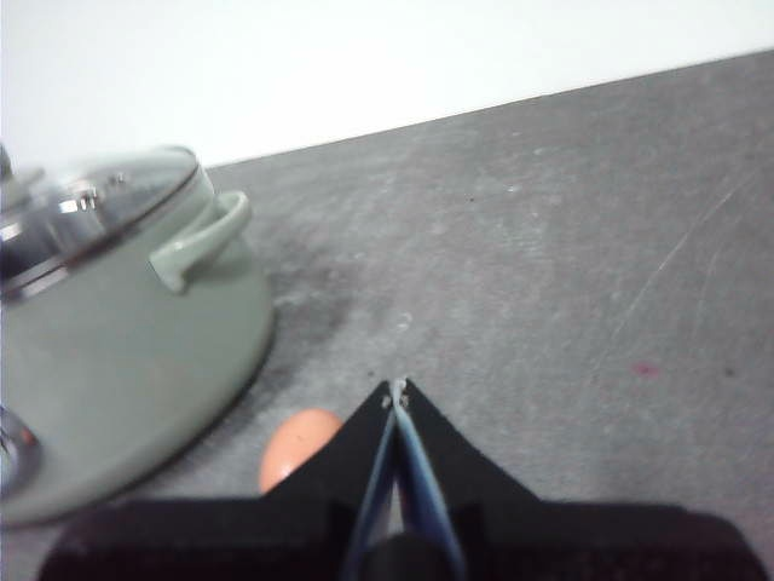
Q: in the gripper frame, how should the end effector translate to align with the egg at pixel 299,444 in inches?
Left: 1.8 inches; down: 3.6 inches.
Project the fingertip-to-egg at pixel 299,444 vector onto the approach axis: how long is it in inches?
4.0 inches.
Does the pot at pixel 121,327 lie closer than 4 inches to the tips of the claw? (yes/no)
No.
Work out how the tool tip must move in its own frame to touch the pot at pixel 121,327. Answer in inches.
Left: 5.5 inches; down: 1.8 inches; forward: 5.4 inches.
